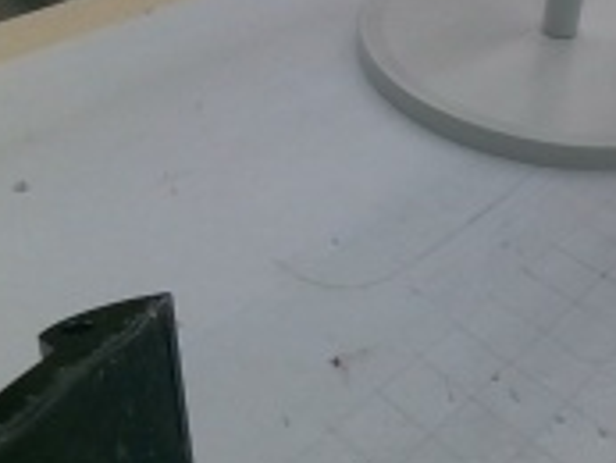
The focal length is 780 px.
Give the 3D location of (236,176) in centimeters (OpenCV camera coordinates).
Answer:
(-2.7, -2.2, 33.5)

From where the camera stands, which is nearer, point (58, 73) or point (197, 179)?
point (197, 179)

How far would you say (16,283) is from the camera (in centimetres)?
29.5

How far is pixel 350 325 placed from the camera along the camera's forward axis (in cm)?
26.9

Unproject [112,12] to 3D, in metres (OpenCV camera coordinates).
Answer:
(-0.098, -0.114, 0.444)

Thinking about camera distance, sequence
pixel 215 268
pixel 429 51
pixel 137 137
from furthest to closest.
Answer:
pixel 429 51 > pixel 137 137 > pixel 215 268

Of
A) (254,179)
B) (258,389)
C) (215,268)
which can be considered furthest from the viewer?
(254,179)

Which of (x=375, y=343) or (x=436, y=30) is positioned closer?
(x=375, y=343)

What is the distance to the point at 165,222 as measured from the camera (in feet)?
1.035

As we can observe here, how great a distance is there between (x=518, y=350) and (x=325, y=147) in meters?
0.135

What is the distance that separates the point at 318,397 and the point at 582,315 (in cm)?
9.8

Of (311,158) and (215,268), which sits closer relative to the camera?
(215,268)

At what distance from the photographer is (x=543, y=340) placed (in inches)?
10.12

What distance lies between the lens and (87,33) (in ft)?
1.401

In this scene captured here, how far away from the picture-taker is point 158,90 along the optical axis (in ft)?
1.259

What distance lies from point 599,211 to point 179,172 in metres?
0.174

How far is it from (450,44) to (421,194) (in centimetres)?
10.5

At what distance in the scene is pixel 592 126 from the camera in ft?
1.088

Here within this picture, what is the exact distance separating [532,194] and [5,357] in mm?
202

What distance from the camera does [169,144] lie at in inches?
13.91

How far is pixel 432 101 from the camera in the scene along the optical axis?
0.349 metres

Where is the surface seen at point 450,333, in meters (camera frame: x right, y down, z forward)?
(0.049, 0.035, 0.263)
